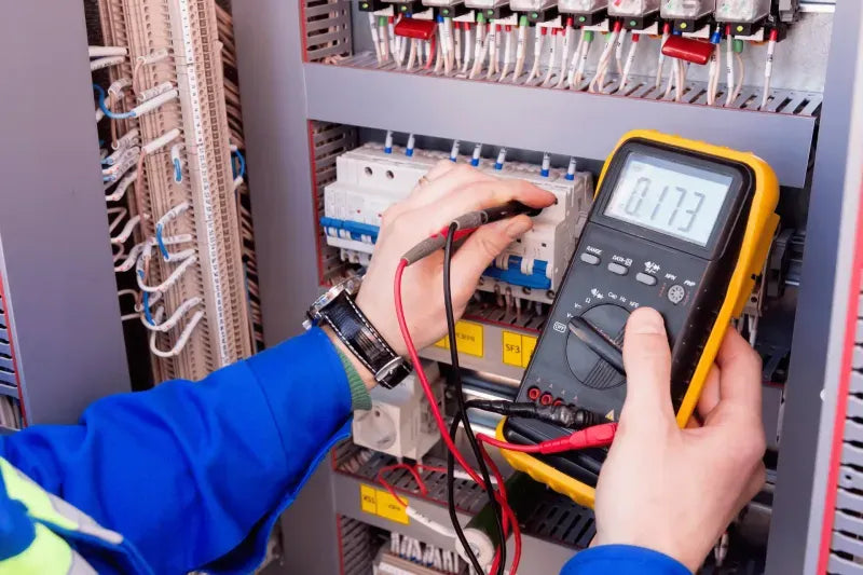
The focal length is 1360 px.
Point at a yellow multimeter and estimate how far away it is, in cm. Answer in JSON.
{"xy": [656, 263], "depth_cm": 74.7}
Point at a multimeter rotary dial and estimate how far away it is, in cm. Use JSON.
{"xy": [598, 346], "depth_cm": 74.6}
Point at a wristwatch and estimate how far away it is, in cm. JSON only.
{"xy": [357, 333], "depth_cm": 81.5}
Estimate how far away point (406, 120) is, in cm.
86.9
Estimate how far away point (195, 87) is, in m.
0.870
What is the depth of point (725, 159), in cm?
72.9
